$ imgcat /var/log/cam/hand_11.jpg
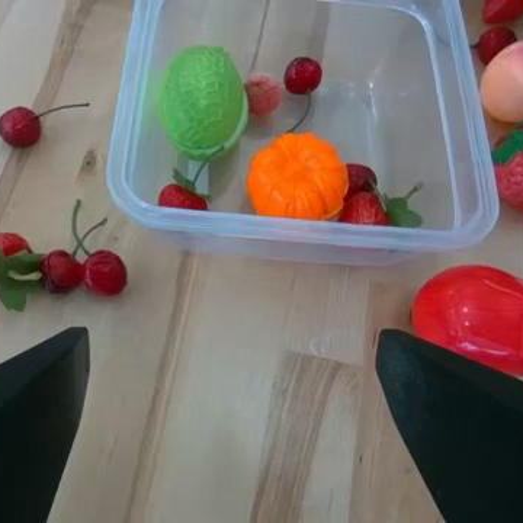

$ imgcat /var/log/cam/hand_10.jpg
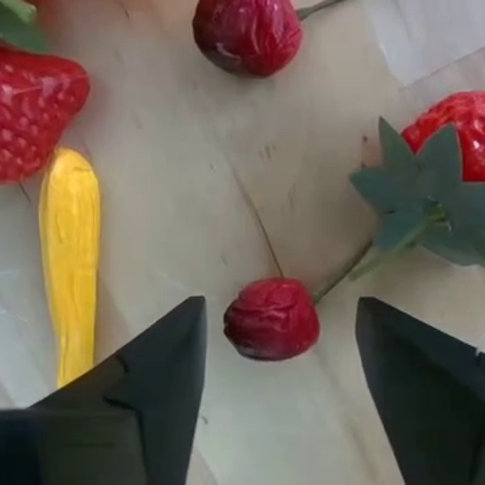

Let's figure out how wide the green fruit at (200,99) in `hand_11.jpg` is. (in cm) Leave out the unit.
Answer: 4.7
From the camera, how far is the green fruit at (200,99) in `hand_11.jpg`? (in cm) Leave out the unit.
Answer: 24.0
